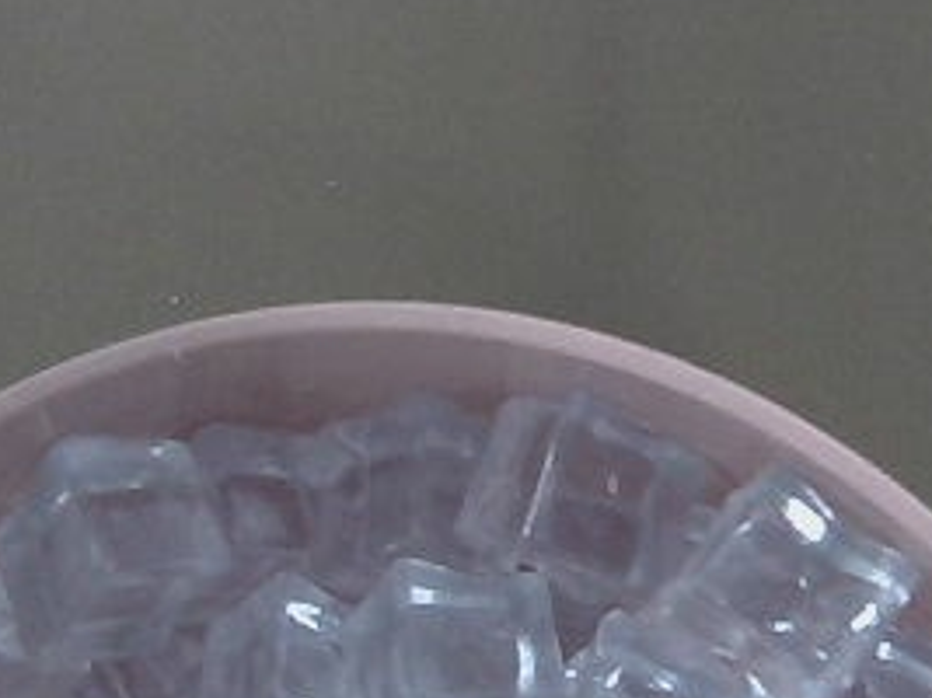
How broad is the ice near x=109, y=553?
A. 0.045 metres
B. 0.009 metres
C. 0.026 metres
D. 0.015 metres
C.

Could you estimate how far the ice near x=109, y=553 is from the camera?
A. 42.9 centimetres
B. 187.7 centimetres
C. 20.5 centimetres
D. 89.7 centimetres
C.

